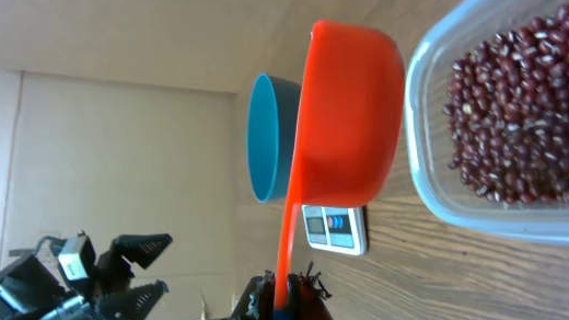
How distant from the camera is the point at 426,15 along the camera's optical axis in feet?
1.045

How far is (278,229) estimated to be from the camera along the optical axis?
2.427ft

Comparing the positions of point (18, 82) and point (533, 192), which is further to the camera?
point (18, 82)

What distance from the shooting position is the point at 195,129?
1163 mm

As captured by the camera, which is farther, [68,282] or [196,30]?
[196,30]

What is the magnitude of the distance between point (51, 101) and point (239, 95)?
0.536m

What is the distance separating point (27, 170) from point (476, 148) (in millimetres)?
1150

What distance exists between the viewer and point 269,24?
0.743 m

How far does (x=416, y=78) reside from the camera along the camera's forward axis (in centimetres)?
21.8

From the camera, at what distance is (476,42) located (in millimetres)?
200

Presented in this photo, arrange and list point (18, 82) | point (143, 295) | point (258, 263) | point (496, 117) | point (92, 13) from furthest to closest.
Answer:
point (18, 82)
point (258, 263)
point (92, 13)
point (143, 295)
point (496, 117)

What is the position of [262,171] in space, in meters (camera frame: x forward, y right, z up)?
(0.526, -0.033, -0.017)

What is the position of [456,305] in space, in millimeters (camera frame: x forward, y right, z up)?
(274, 136, -115)

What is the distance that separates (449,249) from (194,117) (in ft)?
3.266

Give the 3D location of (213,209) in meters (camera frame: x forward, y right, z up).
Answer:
(1.196, -0.237, -0.168)

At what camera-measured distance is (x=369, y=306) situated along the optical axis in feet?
1.305

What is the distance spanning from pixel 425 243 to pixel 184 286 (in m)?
1.026

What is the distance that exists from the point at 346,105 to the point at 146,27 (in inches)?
30.87

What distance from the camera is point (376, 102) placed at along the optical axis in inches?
3.88

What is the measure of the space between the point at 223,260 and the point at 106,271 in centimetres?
74.3

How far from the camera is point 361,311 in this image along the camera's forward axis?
1.357 feet

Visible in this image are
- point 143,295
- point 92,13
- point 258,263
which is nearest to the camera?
point 143,295

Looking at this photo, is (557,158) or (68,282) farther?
(68,282)
